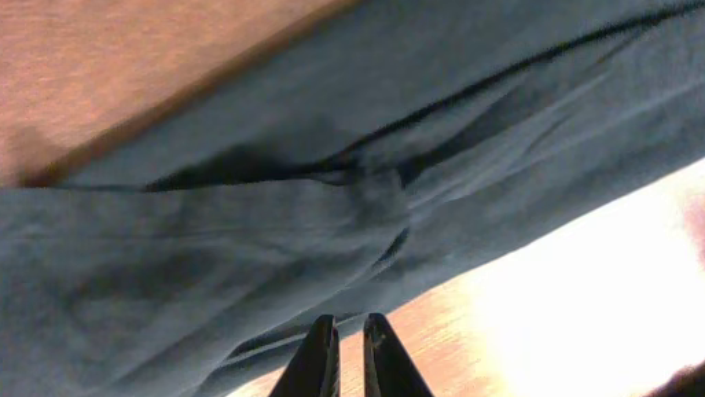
Judge whether the shirt located at 259,206 lies more than 0.1 metres away from the camera.
Answer: Yes
From this vantage point, how far off is point 164,7? Measure in metres. Roughly is fine.
Answer: 0.20
Estimate depth: point 636,50. Measure in metres. Roughly is fine.
Answer: 0.24
Is point 61,120 at less than 0.4 metres from the camera?
Answer: Yes
